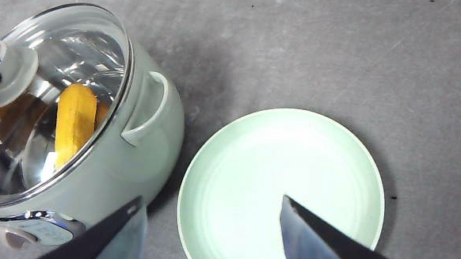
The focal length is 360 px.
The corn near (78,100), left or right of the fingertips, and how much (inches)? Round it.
6 in to the left
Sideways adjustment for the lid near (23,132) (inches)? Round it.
9 in to the left
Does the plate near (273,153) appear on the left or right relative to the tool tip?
right
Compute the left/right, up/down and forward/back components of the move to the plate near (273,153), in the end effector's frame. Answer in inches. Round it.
3 in to the right; 3 in down; 9 in forward
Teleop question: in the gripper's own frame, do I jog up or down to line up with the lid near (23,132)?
down
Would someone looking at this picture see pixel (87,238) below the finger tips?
yes
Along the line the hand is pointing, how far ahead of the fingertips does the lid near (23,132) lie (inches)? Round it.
12 in
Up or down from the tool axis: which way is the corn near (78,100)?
down
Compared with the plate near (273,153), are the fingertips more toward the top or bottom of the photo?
bottom
